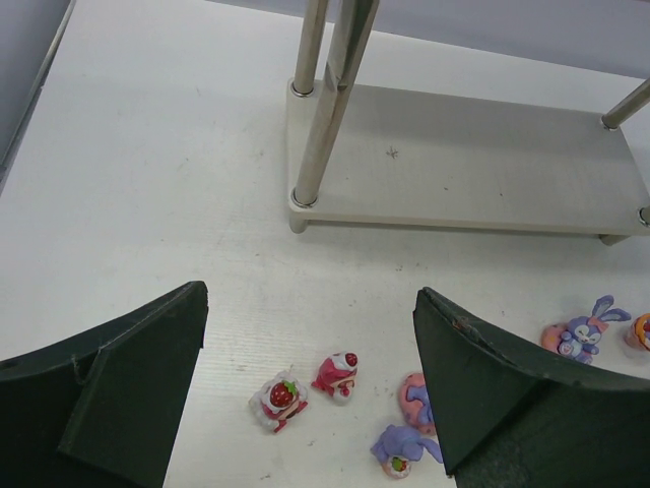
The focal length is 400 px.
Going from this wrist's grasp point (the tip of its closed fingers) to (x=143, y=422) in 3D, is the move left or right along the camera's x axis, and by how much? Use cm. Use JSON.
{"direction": "left", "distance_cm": 4.0}

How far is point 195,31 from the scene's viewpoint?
0.598 meters

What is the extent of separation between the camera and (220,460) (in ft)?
1.251

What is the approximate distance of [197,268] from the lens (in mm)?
453

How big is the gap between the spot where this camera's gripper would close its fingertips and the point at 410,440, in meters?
0.280

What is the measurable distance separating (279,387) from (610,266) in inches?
19.90

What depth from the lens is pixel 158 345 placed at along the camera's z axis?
10.7 centimetres

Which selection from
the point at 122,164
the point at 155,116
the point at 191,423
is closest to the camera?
the point at 191,423

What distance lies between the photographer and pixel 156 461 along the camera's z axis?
4.19 inches

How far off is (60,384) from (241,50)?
62.6 cm

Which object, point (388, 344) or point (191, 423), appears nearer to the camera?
point (191, 423)

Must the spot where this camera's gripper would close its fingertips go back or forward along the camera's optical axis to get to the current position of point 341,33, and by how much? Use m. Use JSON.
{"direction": "forward", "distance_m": 0.102}

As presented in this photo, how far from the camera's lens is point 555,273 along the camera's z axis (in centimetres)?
54.1

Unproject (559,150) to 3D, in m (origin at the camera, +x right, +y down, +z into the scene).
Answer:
(0.326, -0.134, 0.546)

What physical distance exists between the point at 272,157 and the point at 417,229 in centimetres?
21.5

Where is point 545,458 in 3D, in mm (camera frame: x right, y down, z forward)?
(36, 34, 64)

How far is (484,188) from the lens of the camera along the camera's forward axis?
1.620ft

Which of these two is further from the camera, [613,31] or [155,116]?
[613,31]

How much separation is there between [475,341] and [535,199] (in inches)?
18.86

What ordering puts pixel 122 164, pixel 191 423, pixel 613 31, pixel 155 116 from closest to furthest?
pixel 191 423
pixel 122 164
pixel 155 116
pixel 613 31

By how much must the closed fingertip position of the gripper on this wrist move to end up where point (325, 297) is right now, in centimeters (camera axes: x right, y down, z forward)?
(0.8, 4.0, 31.8)

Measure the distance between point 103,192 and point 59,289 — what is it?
0.122 m

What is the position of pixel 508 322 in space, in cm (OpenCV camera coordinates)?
(23.2, 9.3, 49.7)

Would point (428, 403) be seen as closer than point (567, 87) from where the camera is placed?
Yes

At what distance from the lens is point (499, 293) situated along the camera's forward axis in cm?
51.2

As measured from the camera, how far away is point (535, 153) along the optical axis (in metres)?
0.535

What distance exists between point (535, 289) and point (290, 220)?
33.5 centimetres
